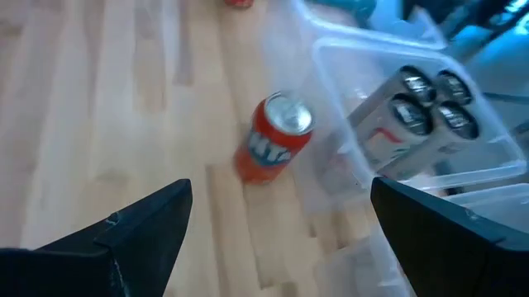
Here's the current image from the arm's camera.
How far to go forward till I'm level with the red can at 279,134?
Approx. 0.149 metres.
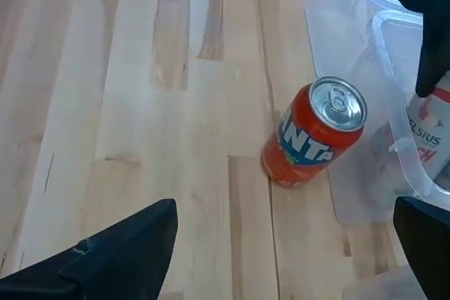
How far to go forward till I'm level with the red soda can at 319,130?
Approx. 0.155 metres.
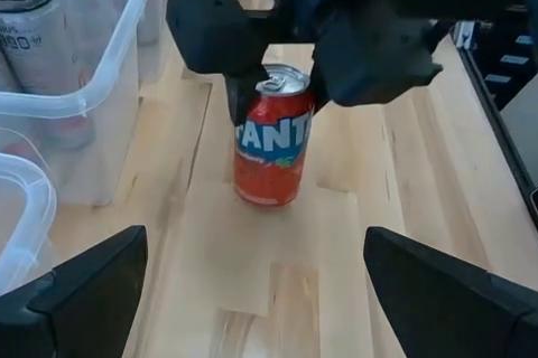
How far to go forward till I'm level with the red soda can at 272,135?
Approx. 0.184 metres.
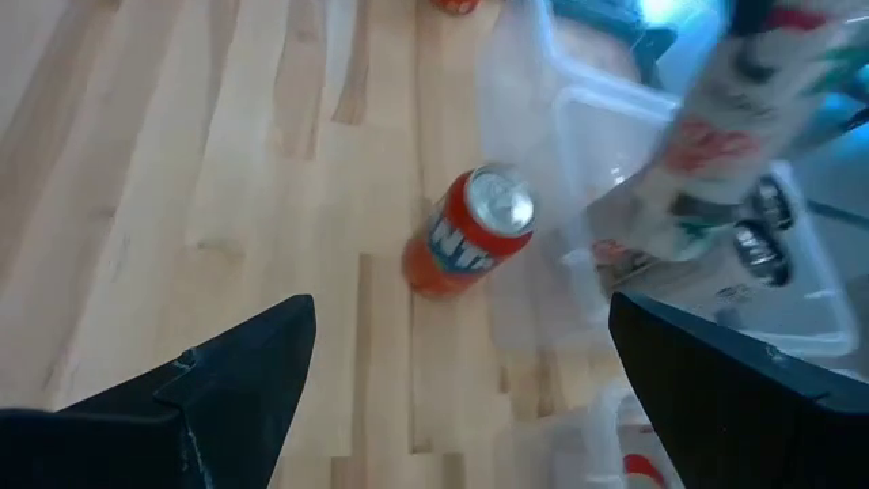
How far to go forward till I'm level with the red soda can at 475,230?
Approx. 0.169 metres.
